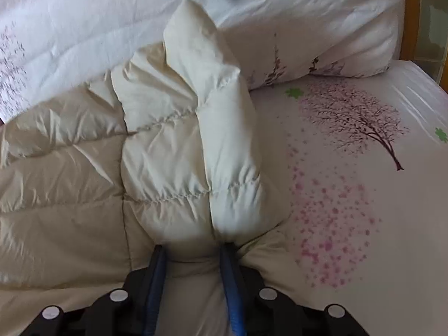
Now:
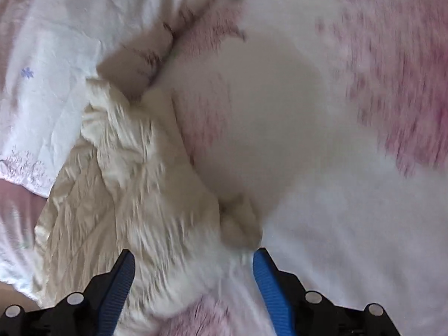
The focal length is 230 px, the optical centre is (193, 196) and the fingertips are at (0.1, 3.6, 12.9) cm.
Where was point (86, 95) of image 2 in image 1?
[168, 34]
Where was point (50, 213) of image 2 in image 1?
out of view
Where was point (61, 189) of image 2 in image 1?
[27, 137]
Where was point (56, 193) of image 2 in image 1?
[15, 134]
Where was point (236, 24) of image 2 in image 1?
[391, 139]
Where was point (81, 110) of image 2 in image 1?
[142, 47]
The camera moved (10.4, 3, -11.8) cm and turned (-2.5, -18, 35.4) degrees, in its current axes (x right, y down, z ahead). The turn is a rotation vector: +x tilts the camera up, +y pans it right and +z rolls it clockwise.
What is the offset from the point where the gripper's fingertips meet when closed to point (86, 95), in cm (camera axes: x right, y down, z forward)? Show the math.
Same point in image 1: (168, 34)
Lens distortion: too large to triangulate
Depth ≈ 26.2 cm
Right of the camera ≈ -14.5 cm
Down from the camera ≈ -13.6 cm
Offset = (right, down, depth) − fingertips = (-14.5, -13.6, 26.2) − (0.1, 3.6, 12.9) = (-14.6, -17.2, 13.3) cm
If I closed now, would that point be between the fingertips? no
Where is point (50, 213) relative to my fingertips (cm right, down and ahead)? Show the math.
Same point in image 1: out of view, so can't triangulate
Depth ≈ 28.5 cm
Right of the camera ≈ -20.8 cm
Down from the camera ≈ 2.6 cm
Offset = (right, down, depth) − fingertips = (-20.8, 2.6, 28.5) − (0.1, 3.6, 12.9) = (-20.9, -1.0, 15.6) cm
If I closed now, would that point be between the fingertips? no
